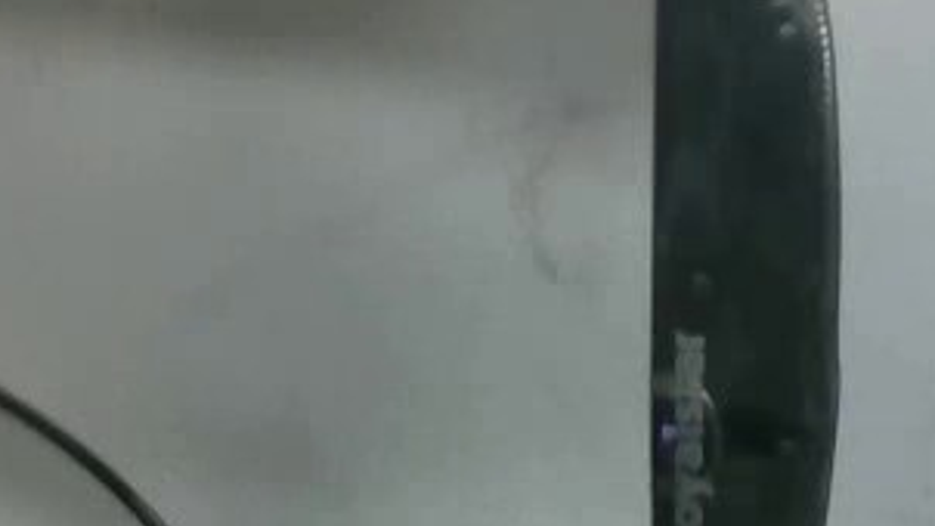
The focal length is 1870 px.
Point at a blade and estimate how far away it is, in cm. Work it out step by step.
Pixel: (741, 283)
Edge pixels: (654, 320), (834, 320)
Apparent size = 834 - 654 = 180 px
Actual size: about 1.6 cm
Distance from the camera = focal length * actual size / apparent size = 1870 * 1.6 / 180 = 16.6 cm
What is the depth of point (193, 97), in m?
0.302
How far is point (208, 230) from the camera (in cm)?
30.2
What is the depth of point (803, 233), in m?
0.169
